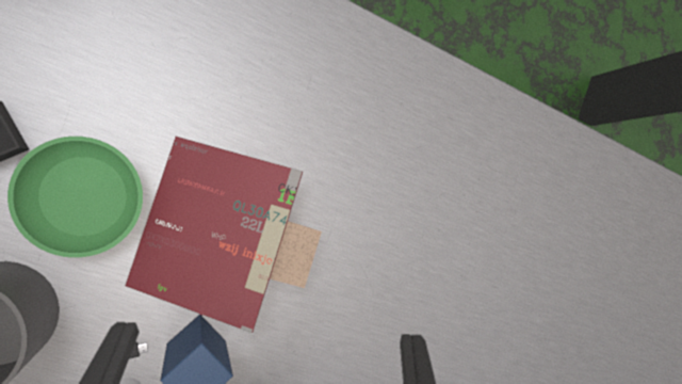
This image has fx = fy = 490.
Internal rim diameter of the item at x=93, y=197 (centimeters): 9
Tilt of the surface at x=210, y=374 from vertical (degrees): 90
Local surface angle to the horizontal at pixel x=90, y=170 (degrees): 0
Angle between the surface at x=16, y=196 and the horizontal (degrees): 70
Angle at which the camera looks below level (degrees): 73
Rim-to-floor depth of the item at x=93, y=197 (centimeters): 2
